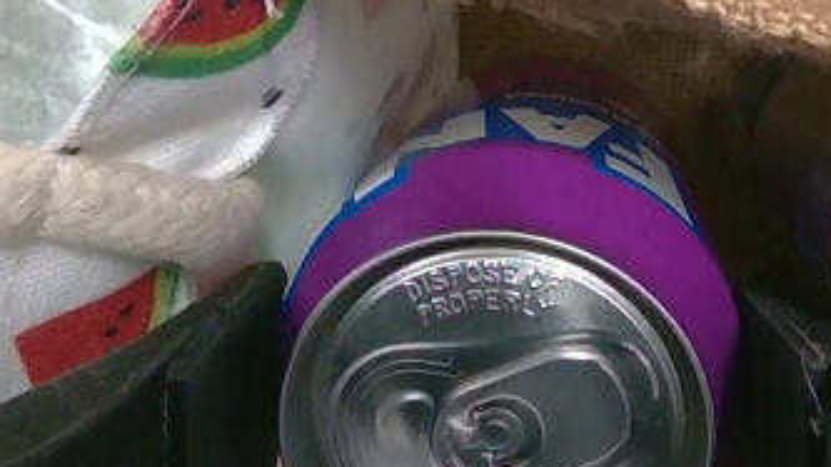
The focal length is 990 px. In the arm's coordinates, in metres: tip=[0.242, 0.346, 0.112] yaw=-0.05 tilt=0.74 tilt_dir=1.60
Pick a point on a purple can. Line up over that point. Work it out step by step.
Purple can: pixel (515, 315)
Going straight down, the gripper lands at: (537, 281)
Gap right in the image ≈ 0.002 m
Gap up in the image ≈ 0.008 m (as if seen from straight overhead; perspective puts the point's pixel below the landing spot)
Image right, in the arm's axes = (cos(yaw), sin(yaw)) = (cos(-0.05), sin(-0.05)) = (0.999, -0.050)
Image up, in the arm's axes = (-sin(yaw), cos(yaw)) = (0.050, 0.999)
Move = gap right × image right + gap up × image up = 0.002 × (0.999, -0.050) + 0.008 × (0.050, 0.999) = (0.002, 0.008) m
Goal = tip + move = (0.242, 0.346) + (0.002, 0.008) = (0.244, 0.354) m
Length of the move = √(0.002² + 0.008²) = 0.008 m
Lined up before moving (within 0.02 m)? 0.008 < 0.02, so yes
